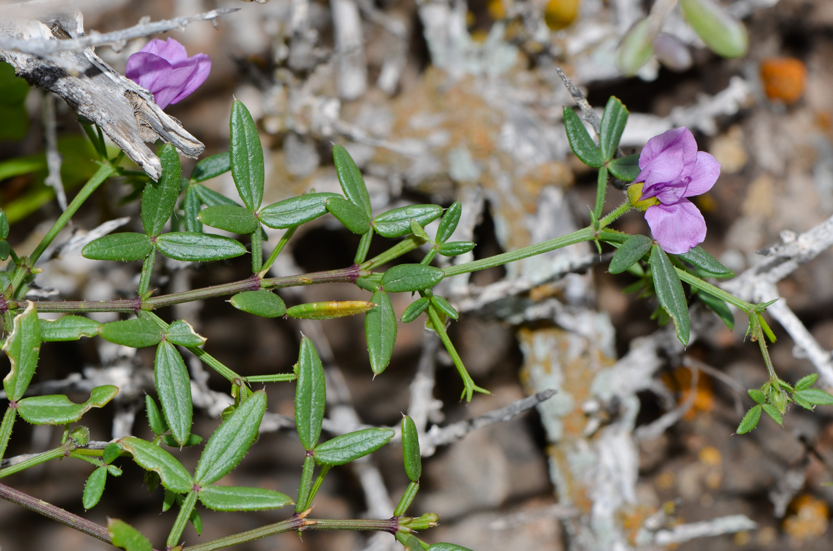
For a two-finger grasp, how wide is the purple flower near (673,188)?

about 0.3 in

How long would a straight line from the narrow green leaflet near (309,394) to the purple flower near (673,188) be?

about 1.7 in

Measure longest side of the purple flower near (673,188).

about 0.5 in

